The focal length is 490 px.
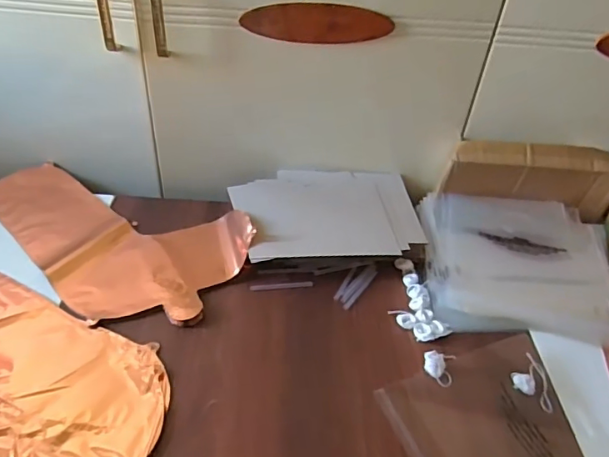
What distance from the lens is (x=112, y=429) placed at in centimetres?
46.0

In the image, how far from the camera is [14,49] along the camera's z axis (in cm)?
91.3

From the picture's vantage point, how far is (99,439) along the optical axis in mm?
453

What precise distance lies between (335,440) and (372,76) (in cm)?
52.9

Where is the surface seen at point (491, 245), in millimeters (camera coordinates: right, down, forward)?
(256, 23, 678)

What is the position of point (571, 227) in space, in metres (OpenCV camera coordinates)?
(0.385, -0.002, 0.722)

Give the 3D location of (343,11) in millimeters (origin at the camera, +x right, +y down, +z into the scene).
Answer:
(49, -276, 624)

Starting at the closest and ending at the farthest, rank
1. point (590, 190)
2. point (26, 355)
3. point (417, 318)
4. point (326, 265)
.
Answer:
1. point (26, 355)
2. point (417, 318)
3. point (326, 265)
4. point (590, 190)

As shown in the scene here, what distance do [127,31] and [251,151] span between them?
23.0 cm

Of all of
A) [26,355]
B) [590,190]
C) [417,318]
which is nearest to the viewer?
[26,355]

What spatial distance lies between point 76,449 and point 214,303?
0.687 feet

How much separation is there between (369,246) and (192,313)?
244 millimetres

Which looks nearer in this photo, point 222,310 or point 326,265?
point 222,310

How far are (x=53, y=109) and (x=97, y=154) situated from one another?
0.406 feet

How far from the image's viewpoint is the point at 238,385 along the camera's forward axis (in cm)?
50.6

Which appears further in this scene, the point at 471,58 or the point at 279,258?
the point at 471,58

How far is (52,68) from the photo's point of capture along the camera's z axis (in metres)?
0.97

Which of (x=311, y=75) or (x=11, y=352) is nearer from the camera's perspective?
(x=11, y=352)

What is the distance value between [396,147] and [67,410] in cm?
60.4

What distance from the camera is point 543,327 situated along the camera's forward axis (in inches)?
23.73

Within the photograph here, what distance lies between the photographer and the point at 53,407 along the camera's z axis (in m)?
0.48

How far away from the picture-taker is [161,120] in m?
0.70

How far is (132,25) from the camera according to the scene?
0.64 m
